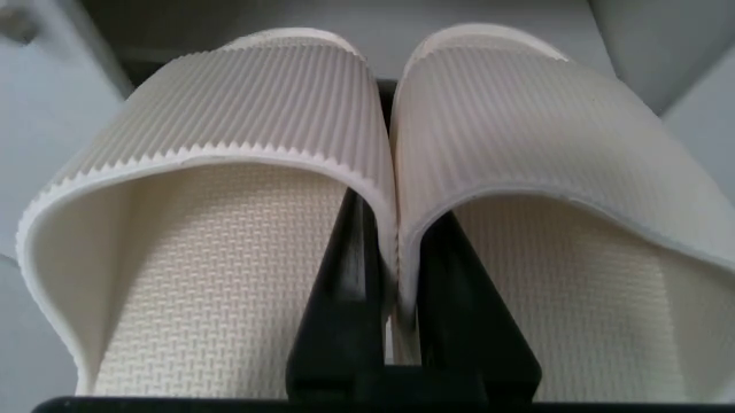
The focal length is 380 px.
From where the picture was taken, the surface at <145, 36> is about 241 millimeters away.
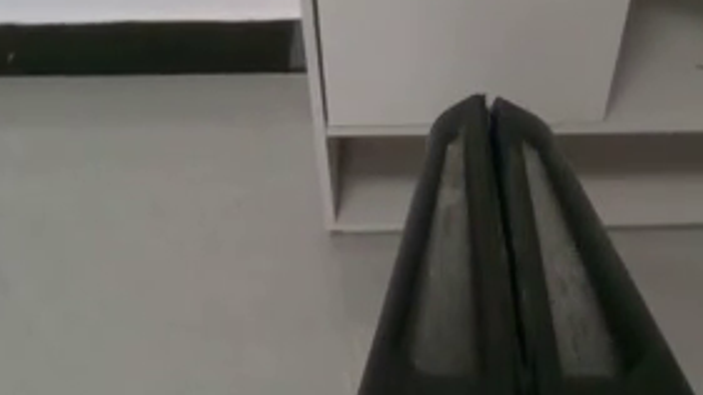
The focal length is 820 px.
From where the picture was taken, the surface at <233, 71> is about 1104 millimeters away.
